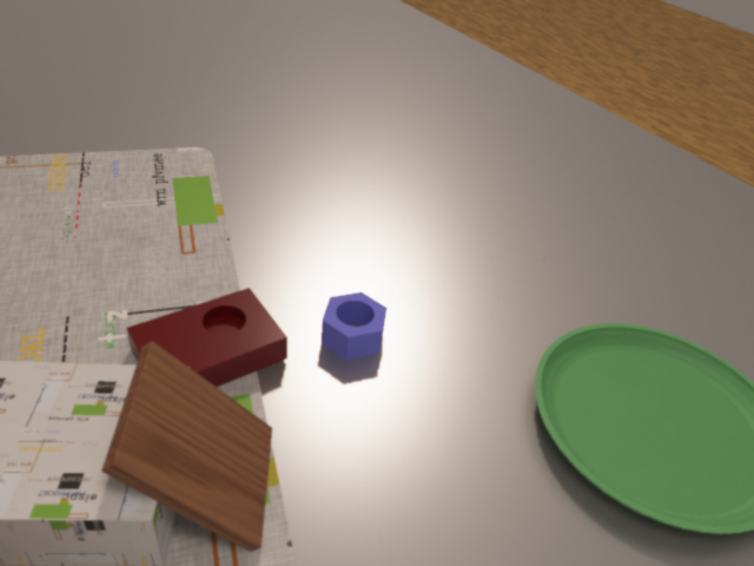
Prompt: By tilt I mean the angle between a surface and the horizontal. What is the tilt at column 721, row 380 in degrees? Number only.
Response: 32

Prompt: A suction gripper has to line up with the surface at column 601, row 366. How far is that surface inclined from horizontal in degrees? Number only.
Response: 0

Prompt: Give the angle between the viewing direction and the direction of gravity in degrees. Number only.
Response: 51

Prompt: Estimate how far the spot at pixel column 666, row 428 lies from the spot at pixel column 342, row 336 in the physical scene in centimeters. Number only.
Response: 20.0

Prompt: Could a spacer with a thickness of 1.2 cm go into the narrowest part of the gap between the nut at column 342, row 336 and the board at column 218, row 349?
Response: yes

